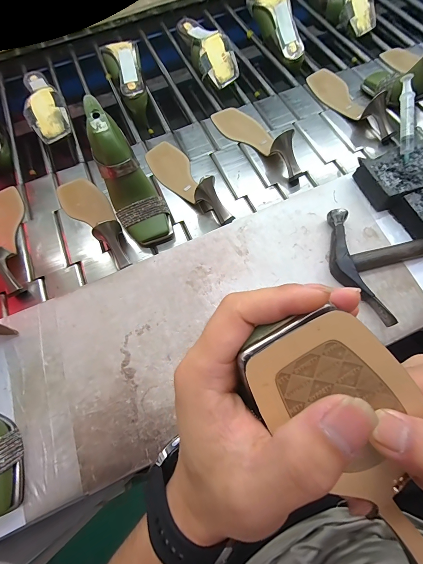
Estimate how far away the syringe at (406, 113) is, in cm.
40.3
